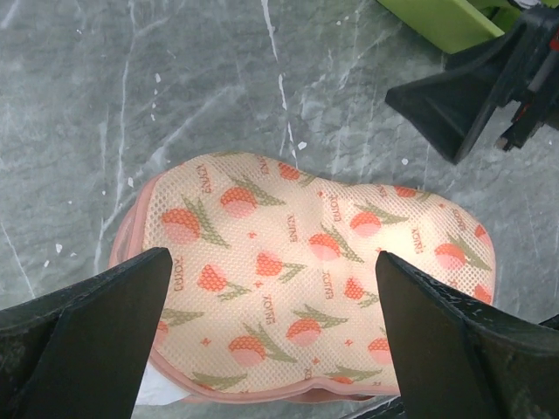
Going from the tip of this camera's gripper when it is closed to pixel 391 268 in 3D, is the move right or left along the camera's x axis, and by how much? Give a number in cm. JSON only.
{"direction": "right", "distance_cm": 4.0}

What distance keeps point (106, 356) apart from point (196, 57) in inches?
10.19

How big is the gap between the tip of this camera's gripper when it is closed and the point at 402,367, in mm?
61

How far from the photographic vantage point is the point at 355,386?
0.306 metres

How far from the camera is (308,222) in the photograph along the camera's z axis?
302 millimetres

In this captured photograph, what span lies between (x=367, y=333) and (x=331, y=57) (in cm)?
24.6

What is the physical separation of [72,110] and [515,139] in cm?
31.0

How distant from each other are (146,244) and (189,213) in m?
0.034

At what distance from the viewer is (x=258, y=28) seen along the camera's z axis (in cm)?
31.9

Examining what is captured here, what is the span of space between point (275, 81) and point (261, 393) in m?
0.248

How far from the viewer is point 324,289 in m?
0.298

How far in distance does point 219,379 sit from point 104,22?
0.879 feet

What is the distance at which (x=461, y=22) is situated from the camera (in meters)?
0.322

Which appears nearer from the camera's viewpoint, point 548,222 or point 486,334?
point 486,334

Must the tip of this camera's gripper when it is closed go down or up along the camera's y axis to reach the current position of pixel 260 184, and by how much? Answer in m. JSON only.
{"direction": "up", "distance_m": 0.037}

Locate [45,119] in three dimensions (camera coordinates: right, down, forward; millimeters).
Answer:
(-163, -63, 265)

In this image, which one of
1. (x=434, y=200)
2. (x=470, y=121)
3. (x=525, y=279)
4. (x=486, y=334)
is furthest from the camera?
(x=525, y=279)

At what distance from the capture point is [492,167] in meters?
0.414

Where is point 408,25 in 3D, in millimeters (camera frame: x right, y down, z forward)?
(130, -185, 374)

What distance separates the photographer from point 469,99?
0.790ft

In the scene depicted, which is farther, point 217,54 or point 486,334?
point 217,54

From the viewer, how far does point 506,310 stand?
422mm

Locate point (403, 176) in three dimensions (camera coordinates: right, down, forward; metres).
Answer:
(0.123, -0.032, 0.371)

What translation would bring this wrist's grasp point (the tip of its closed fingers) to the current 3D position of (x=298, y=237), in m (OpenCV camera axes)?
(0.017, 0.004, 0.146)

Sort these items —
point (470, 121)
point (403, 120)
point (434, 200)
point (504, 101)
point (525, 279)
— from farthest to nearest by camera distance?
point (525, 279) → point (403, 120) → point (434, 200) → point (470, 121) → point (504, 101)

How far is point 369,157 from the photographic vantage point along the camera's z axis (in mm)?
357

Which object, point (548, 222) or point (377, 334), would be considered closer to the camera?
point (377, 334)
